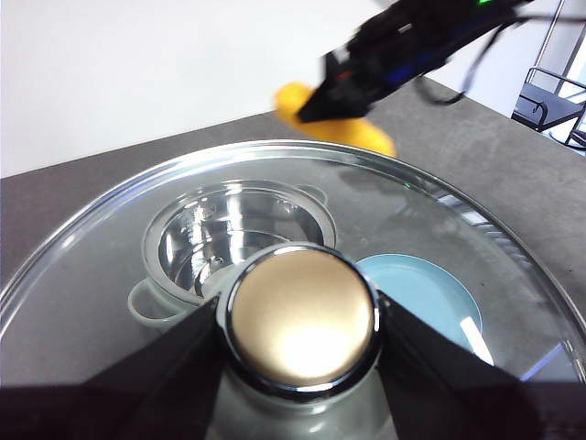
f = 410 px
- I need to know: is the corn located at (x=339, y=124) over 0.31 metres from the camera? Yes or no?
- Yes
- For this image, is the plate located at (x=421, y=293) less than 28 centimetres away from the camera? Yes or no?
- No
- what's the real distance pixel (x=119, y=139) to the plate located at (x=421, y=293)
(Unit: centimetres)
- 67.5 centimetres
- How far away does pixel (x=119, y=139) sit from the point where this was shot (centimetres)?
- 87.4 centimetres
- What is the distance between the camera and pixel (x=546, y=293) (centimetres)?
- 17.2 centimetres
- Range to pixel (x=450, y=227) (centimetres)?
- 19.3 centimetres
